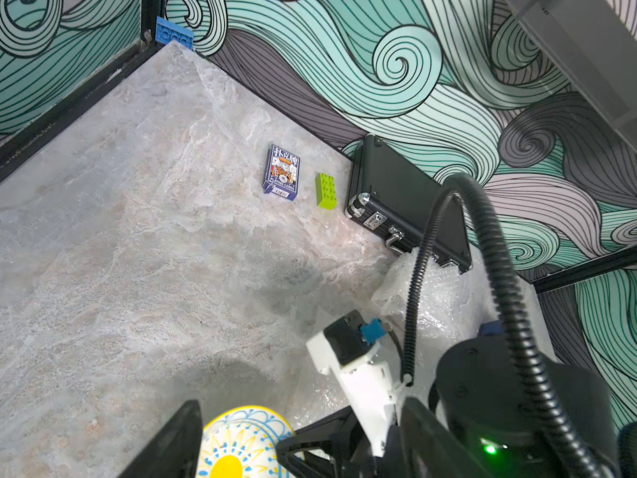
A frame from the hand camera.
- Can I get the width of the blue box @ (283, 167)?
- 2.4 inches
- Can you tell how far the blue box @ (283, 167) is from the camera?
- 19.3 inches
